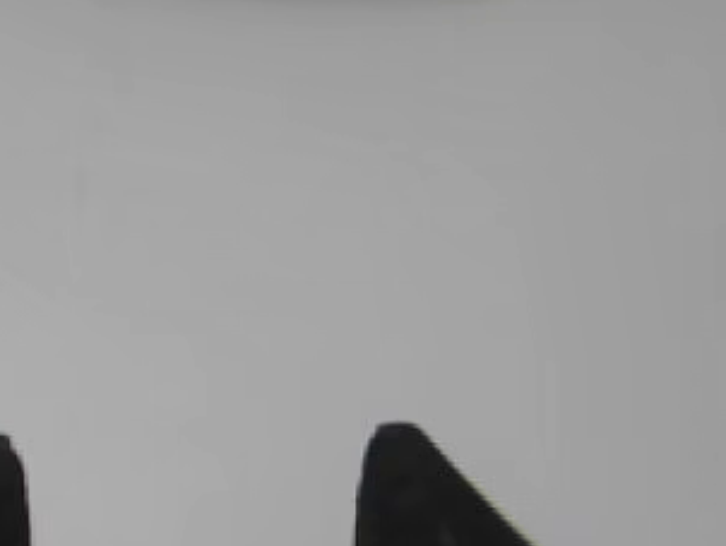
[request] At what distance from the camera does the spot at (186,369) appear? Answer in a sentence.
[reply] The estimated depth of the spot at (186,369) from the camera is 39.2 centimeters.
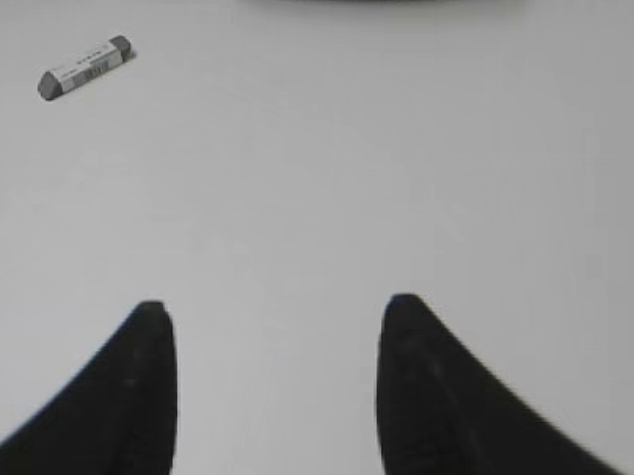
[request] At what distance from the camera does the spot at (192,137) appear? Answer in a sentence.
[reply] The estimated depth of the spot at (192,137) from the camera is 45.4 centimeters.
